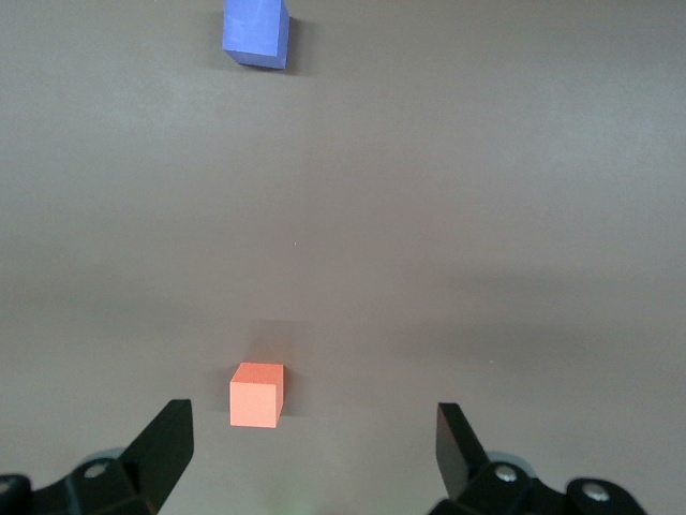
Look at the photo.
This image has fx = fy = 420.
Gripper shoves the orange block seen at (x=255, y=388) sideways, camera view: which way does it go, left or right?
Left
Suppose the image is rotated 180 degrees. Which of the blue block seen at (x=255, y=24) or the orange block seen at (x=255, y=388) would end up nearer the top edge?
The orange block
